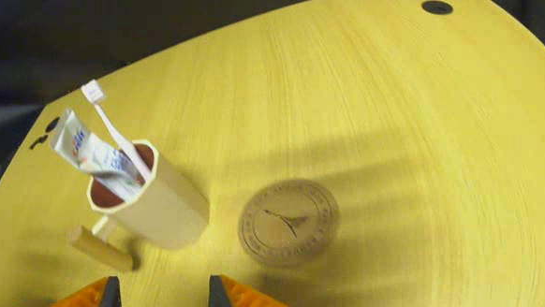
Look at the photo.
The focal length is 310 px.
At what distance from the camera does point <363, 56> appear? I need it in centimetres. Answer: roughly 37.1 centimetres
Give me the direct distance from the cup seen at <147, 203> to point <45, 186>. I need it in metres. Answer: roughly 0.401 metres
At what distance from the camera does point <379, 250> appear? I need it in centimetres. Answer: roughly 21.7 centimetres
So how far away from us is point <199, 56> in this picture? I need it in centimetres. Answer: roughly 53.3 centimetres
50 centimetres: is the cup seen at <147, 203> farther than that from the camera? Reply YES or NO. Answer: NO
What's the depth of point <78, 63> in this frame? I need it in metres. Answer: roughly 0.524 metres
